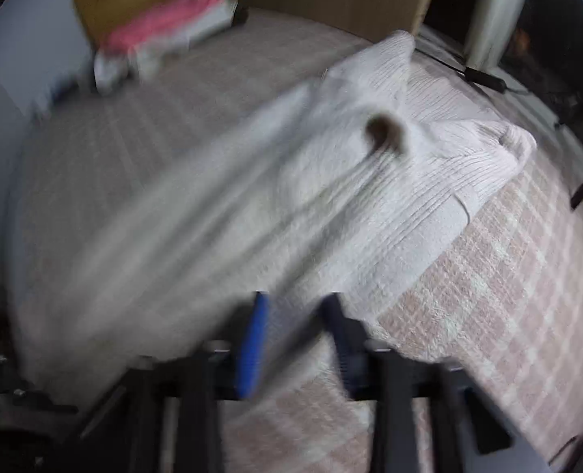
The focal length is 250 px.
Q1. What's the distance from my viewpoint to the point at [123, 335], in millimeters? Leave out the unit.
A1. 133

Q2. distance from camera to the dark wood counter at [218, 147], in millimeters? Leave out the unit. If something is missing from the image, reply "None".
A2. None

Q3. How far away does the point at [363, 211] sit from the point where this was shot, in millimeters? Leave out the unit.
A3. 149

